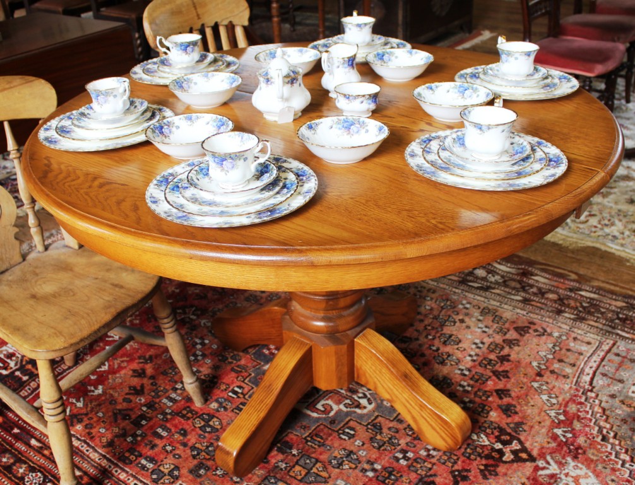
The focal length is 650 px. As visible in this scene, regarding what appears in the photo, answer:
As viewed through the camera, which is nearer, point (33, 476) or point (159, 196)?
point (159, 196)

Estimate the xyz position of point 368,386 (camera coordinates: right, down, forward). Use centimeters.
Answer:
(13, 37, 167)

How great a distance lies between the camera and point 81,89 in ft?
11.1

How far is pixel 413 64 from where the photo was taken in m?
1.75

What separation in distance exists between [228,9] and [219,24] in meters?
0.06

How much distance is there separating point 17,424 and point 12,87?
0.87 meters

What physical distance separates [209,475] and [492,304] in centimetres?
106

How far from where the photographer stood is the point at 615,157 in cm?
128

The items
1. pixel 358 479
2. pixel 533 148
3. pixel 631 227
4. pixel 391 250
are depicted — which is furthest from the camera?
pixel 631 227

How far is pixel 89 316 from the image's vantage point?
141 cm

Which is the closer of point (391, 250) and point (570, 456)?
point (391, 250)

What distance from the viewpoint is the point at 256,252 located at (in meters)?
1.01

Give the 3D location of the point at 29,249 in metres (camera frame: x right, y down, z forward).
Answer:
(-1.07, 0.03, 2.42)

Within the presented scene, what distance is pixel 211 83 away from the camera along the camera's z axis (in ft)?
5.31

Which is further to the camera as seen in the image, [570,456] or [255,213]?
[570,456]

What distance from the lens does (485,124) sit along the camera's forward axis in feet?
3.88

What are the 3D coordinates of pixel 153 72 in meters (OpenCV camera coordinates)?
(-0.46, -0.48, 1.83)

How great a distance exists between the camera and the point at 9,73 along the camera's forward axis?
3.05 m

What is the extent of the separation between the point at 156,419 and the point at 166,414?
1.1 inches

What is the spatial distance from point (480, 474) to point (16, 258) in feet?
4.03

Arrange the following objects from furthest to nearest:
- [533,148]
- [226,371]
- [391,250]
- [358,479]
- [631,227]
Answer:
[631,227] → [226,371] → [358,479] → [533,148] → [391,250]

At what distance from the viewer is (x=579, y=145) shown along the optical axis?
133 cm

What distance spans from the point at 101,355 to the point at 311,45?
42.4 inches
